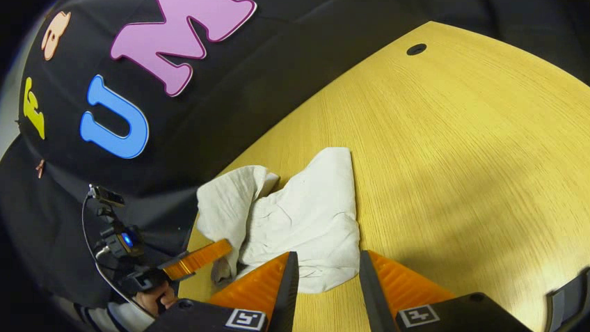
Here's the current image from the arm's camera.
pixel (267,251) vs pixel (208,55) closest: pixel (267,251)
lens-to-pixel (134,175) distance: 0.76 metres
camera-nearest of pixel (394,42) and pixel (389,186): pixel (389,186)
measured depth of pixel (321,144): 0.44 metres
